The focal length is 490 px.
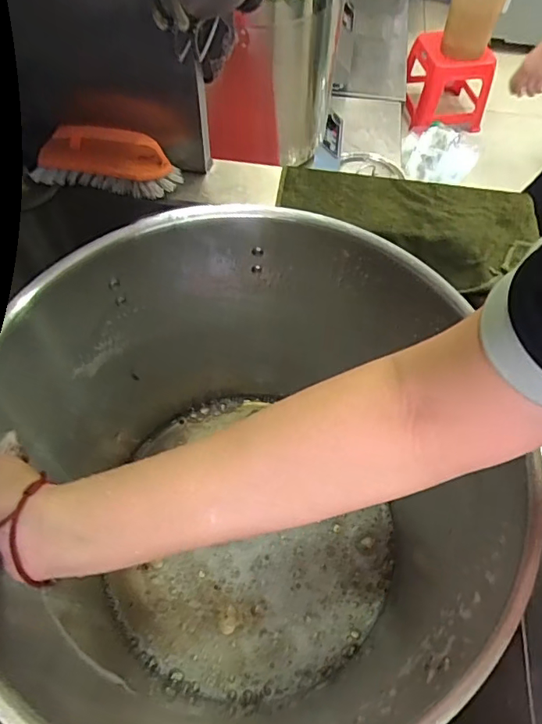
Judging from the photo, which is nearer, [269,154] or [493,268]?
[493,268]

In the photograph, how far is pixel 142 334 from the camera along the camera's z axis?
0.541 meters

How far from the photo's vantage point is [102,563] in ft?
0.898

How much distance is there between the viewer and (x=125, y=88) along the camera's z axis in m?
0.565

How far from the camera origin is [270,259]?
494 mm

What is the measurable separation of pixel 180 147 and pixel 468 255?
0.365 m

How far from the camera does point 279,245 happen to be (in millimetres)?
474

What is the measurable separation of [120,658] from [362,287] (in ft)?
1.676

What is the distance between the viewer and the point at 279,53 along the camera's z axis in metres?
0.976

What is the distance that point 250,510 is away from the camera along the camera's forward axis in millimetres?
270

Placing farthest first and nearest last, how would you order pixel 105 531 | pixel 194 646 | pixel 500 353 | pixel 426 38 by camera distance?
pixel 426 38
pixel 194 646
pixel 105 531
pixel 500 353

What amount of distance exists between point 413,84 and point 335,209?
181.7 cm

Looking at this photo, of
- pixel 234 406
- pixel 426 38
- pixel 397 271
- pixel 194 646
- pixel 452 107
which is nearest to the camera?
pixel 397 271

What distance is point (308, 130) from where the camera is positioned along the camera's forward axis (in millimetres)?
1236

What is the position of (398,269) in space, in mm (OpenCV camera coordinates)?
(112, -81, 429)

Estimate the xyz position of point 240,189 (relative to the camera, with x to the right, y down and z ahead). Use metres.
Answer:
(-0.038, -0.210, 0.600)

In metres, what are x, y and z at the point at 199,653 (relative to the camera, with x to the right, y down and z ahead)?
(-0.087, 0.353, 0.596)

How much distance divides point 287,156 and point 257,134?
0.108 meters

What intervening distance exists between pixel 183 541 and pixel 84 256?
26.2cm

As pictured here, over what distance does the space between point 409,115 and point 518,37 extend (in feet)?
2.862

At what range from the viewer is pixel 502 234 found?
1.831 feet

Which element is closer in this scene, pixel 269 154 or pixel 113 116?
pixel 113 116

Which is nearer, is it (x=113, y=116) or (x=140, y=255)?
(x=140, y=255)
